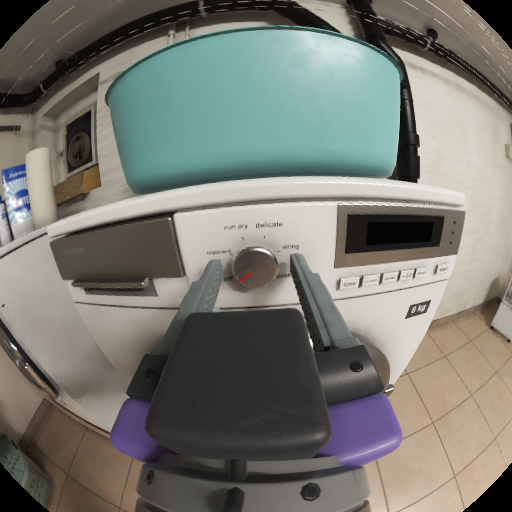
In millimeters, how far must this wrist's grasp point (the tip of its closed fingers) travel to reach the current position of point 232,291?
48

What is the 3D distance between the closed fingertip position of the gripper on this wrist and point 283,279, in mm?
40

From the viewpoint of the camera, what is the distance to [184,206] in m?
0.168

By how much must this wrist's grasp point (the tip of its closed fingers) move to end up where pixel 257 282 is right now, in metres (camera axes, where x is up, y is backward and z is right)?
(-0.015, 0.000, 0.001)

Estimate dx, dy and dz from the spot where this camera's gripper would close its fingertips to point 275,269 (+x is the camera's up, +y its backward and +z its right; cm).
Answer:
(-0.3, 0.5, 1.6)

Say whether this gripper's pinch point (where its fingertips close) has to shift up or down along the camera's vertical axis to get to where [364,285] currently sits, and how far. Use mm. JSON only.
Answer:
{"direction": "down", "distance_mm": 24}

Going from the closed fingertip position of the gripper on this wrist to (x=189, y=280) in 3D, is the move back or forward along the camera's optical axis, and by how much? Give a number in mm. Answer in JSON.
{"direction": "forward", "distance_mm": 27}

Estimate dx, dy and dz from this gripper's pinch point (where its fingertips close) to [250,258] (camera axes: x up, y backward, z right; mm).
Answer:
(6, 9, -4)

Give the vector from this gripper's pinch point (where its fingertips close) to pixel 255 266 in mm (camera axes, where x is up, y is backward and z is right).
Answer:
(-1, 6, 0)

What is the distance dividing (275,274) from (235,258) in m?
0.036

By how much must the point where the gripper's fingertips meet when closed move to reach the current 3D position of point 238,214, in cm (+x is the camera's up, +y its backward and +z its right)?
(4.4, 0.0, -1.5)

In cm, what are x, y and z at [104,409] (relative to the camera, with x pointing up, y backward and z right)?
(-57.2, -42.1, -56.4)

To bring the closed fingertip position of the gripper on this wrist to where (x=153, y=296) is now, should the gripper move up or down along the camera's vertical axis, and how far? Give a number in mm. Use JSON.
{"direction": "down", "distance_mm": 40}

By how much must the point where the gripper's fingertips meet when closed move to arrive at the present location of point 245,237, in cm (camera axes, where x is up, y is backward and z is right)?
(2.4, -0.8, -0.9)

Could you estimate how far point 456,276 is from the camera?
0.947 metres

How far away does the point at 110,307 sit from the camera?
0.724 ft

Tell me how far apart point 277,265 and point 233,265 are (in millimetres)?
36

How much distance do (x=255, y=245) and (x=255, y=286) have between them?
3.6cm

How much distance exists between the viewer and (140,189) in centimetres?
27.5

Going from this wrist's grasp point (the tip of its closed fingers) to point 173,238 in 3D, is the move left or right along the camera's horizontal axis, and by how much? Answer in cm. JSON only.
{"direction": "left", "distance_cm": 7.8}
